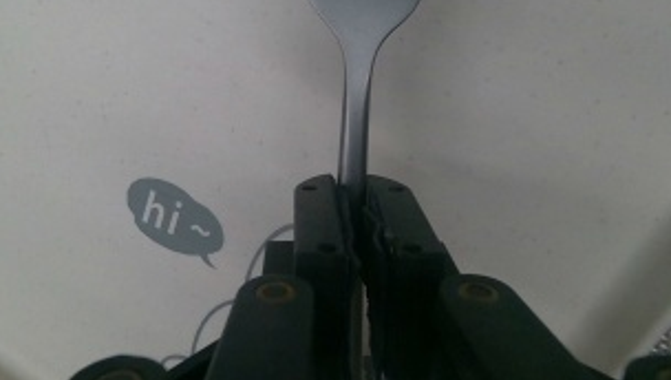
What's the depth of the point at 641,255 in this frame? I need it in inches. 4.6 in
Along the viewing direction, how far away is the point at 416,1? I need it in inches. 3.2 in
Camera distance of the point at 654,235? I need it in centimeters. 11.6 cm
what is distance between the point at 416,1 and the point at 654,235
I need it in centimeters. 8.2 cm
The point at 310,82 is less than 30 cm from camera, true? yes
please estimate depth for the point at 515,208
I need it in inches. 4.7 in
